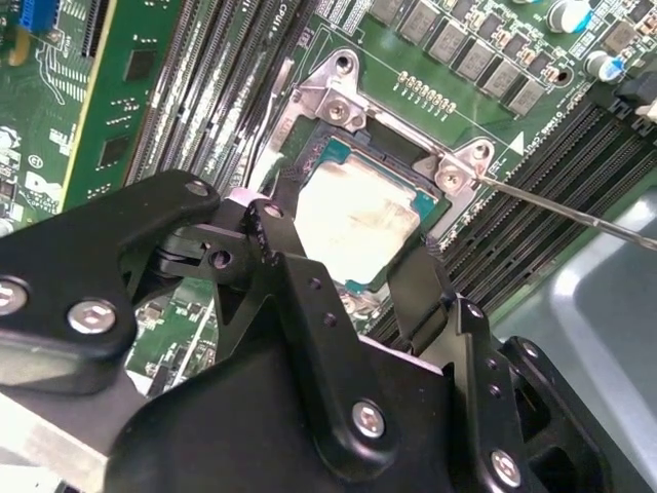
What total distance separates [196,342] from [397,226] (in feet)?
0.392

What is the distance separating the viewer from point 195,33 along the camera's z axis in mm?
123

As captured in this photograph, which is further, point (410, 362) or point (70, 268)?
point (410, 362)

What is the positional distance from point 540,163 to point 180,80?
124 millimetres

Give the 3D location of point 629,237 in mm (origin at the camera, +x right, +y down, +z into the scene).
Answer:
(113, -3, 150)

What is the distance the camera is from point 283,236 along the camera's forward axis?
0.103 m

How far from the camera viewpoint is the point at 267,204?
0.373 ft

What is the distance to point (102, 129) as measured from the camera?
117 mm

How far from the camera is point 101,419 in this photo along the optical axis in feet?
0.185

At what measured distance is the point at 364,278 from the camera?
0.163 m

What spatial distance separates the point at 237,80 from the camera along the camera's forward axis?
0.131 m

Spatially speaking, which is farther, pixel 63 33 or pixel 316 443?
pixel 63 33

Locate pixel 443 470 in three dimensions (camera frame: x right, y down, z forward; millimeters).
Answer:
(20, 39, 70)

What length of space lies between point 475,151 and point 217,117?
9.0 centimetres

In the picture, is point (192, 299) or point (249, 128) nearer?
point (249, 128)

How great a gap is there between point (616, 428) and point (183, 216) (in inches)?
5.59

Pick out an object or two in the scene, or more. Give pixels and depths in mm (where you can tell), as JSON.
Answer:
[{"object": "cpu", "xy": [358, 211], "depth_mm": 148}, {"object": "thin wire locking lever", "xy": [565, 211]}]

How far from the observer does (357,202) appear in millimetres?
146
